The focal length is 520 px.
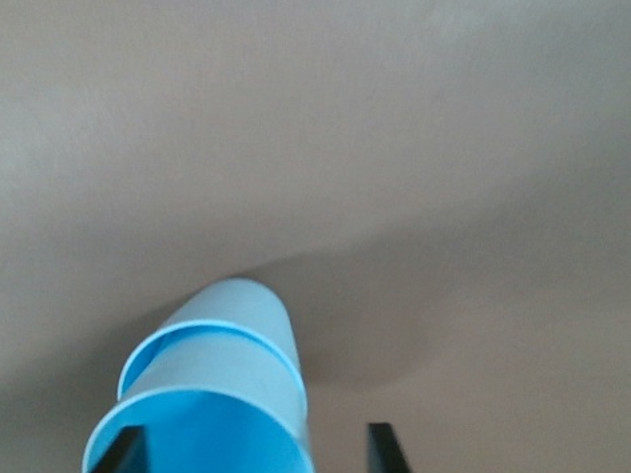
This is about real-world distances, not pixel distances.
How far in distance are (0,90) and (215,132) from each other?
0.356 ft

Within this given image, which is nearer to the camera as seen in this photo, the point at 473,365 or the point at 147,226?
the point at 147,226

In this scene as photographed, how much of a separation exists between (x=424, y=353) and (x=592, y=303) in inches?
3.66

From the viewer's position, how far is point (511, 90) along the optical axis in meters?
0.255

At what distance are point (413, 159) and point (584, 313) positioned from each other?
4.98 inches

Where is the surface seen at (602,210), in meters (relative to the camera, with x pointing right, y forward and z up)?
(0.146, 0.269, 0.013)

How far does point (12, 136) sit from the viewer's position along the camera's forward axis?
255mm

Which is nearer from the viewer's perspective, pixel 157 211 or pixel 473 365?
pixel 157 211

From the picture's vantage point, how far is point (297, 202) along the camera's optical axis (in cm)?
26.6

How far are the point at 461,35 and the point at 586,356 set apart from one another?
0.184 metres

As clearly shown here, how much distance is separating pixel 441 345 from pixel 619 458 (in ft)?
0.430

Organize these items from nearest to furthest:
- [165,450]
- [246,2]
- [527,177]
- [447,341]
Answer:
[165,450], [246,2], [527,177], [447,341]

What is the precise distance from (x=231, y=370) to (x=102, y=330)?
0.151 meters

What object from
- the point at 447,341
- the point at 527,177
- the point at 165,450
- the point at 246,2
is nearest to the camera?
the point at 165,450

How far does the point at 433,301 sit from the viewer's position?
28.0cm

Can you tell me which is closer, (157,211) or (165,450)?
(165,450)

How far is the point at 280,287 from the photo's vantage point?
0.277m

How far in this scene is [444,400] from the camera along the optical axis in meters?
0.295

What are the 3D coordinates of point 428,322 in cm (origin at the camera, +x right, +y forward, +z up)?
(6.1, 28.4, -4.7)

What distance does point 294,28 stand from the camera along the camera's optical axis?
0.247 metres

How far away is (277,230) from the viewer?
0.882 ft

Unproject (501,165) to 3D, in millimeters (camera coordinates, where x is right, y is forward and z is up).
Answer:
(93, 263, 36)

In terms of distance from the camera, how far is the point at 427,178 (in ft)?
0.868
